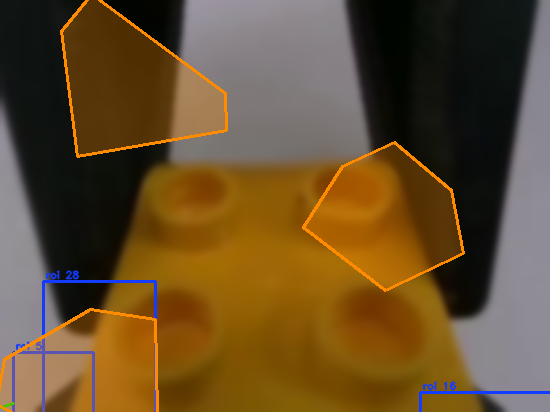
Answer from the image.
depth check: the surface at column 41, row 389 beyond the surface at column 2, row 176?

nope

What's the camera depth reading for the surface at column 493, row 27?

3.9 centimetres

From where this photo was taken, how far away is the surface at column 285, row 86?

18.3 centimetres

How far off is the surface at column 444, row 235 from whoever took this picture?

4.2 centimetres

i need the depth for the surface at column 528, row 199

14.4 centimetres

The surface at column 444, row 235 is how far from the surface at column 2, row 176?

15.0 centimetres

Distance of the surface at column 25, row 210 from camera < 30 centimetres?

yep

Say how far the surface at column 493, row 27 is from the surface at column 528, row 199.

12.4 centimetres

